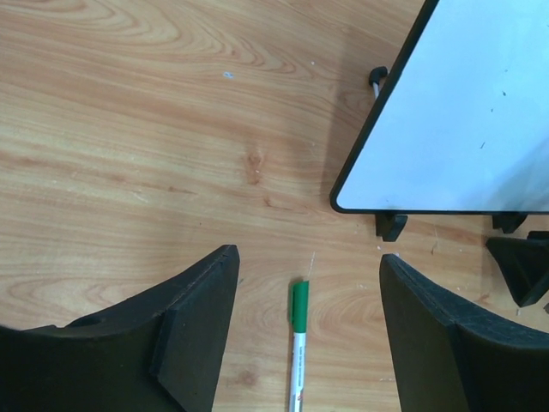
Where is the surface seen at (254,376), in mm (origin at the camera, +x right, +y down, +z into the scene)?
(-15, 134, 292)

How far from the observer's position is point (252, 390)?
0.291 meters

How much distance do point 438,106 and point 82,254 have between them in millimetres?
263

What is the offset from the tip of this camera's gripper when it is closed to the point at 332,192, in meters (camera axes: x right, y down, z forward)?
(0.033, -0.031, 0.144)

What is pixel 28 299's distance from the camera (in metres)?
0.254

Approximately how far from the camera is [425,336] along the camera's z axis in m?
0.085

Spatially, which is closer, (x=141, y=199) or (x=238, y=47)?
(x=141, y=199)

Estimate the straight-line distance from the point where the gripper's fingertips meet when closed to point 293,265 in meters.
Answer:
0.168

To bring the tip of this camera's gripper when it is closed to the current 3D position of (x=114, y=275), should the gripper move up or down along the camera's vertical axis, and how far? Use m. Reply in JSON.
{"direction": "down", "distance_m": 0.029}

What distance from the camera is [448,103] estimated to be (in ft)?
0.781

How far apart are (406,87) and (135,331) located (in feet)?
0.691

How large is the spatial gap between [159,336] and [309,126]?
0.282 metres

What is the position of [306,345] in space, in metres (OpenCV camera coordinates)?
(0.028, 0.117, 0.309)

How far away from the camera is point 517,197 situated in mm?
345

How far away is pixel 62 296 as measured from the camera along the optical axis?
0.260 meters

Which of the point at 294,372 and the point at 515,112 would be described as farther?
the point at 294,372

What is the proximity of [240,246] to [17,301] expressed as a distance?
0.491 ft

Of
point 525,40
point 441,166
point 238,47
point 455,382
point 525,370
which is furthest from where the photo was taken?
point 238,47

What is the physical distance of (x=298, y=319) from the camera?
301mm

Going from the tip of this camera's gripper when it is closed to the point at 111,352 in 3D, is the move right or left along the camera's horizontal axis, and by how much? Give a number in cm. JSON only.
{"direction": "left", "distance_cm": 3.8}

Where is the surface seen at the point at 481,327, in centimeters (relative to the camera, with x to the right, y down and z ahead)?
(4.1, 2.4, 6.9)

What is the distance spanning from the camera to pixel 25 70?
10.63 inches

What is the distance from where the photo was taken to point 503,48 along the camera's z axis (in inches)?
8.35

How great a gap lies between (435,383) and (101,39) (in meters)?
0.313

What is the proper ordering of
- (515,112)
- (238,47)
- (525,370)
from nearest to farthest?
(525,370)
(515,112)
(238,47)

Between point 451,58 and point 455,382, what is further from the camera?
point 451,58

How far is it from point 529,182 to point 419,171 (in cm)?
13.4
